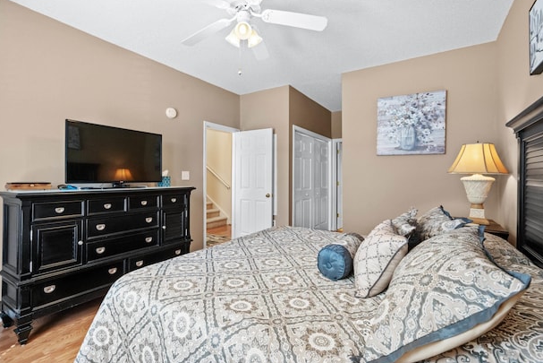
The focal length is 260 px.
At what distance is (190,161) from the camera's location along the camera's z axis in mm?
3797

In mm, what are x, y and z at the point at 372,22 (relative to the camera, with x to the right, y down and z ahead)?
(981, -1542, 2505)

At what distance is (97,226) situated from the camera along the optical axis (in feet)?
7.45

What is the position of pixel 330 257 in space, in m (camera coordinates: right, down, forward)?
(0.32, 0.42, 1.42)

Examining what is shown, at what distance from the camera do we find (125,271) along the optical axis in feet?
8.13

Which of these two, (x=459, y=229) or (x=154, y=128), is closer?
(x=459, y=229)

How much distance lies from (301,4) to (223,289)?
234 cm

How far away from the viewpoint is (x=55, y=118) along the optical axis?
2429 millimetres

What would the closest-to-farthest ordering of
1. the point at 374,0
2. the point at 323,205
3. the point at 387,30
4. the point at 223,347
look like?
the point at 223,347 < the point at 374,0 < the point at 387,30 < the point at 323,205

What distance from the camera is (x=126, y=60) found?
299cm

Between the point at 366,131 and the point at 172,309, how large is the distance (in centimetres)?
329

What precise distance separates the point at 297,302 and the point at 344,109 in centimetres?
318

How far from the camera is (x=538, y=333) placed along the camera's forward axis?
70 centimetres

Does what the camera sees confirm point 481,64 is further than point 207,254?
Yes

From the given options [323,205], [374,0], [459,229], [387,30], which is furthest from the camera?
[323,205]

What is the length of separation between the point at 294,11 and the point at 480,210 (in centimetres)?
254

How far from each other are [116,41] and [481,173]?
3903 mm

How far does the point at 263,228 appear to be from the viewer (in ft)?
13.9

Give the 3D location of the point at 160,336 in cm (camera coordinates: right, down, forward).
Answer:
(-46, 63, 105)

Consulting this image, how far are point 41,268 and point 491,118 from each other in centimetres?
454

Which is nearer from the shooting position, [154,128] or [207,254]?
[207,254]

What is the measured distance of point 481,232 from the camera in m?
1.25

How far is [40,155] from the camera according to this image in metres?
2.33
